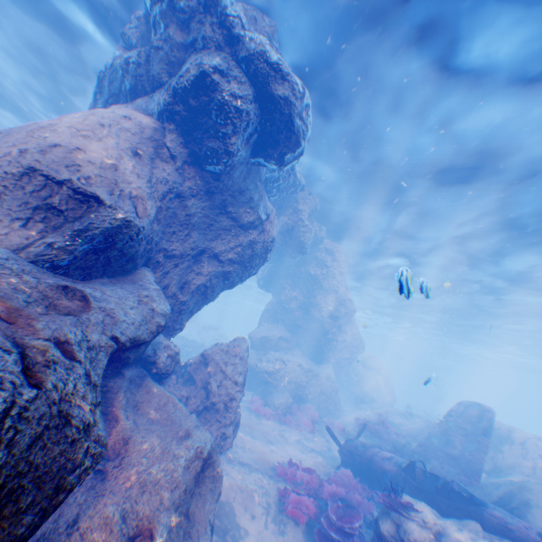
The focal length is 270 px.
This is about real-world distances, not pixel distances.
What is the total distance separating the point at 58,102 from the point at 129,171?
14.9 metres

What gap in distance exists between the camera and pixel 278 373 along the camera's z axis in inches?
706

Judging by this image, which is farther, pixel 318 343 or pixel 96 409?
pixel 318 343

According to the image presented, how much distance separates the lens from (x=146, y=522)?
431cm

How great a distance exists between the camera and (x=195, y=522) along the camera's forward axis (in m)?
5.37

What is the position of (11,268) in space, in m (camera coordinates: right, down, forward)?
(-3.26, -0.03, 3.41)

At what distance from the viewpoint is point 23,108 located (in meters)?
16.7

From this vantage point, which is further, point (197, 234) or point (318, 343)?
point (318, 343)

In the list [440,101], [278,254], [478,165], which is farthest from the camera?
[278,254]

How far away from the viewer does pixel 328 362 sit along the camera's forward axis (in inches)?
875

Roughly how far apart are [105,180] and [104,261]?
151cm

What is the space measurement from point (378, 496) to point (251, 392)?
514 inches

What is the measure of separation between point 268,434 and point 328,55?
1610 cm

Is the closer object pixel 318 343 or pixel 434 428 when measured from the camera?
pixel 434 428

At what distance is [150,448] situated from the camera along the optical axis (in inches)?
210

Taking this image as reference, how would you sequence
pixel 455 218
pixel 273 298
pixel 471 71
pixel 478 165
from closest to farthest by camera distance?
pixel 471 71 < pixel 478 165 < pixel 455 218 < pixel 273 298

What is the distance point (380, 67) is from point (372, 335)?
5738 cm

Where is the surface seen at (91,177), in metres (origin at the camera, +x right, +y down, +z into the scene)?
(-3.26, -1.69, 4.90)

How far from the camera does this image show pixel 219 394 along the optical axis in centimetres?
935

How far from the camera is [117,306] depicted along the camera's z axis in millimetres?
4672

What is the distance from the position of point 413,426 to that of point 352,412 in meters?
4.74

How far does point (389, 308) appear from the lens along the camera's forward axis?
35.0 metres

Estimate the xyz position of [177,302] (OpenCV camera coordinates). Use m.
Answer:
(-2.78, 0.94, 8.06)
